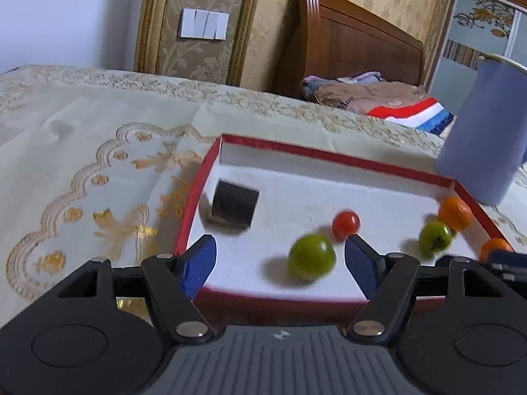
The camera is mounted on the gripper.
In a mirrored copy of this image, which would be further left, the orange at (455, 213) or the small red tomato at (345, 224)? The orange.
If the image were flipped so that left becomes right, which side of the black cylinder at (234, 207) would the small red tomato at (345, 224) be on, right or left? Left.
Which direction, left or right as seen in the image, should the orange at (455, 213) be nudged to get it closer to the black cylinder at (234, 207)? Left.
